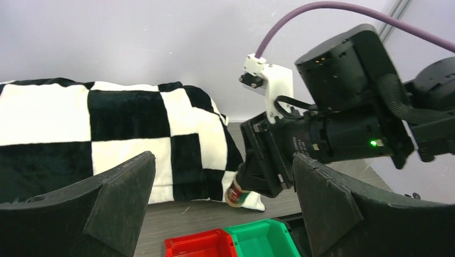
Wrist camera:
How much approach distance remains between the fingertips and the red tray at (211, 243)? Round it.
roughly 5 centimeters
How far do I need to slide sideways to line up with the red tray at (211, 243)? Round it.
3 centimeters to the left
